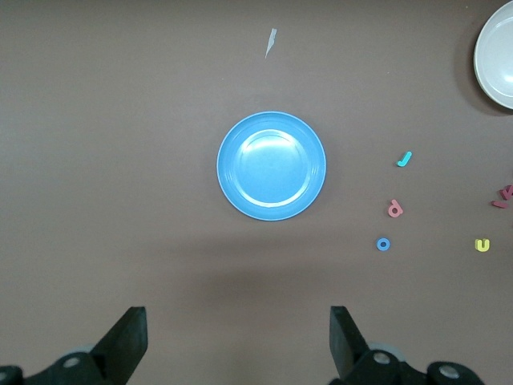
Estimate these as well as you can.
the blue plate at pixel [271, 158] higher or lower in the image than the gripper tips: higher
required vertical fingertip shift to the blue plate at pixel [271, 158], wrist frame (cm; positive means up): +9.5
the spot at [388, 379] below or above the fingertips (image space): below
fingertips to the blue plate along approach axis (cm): 42.8
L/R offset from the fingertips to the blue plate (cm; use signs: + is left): -3.3
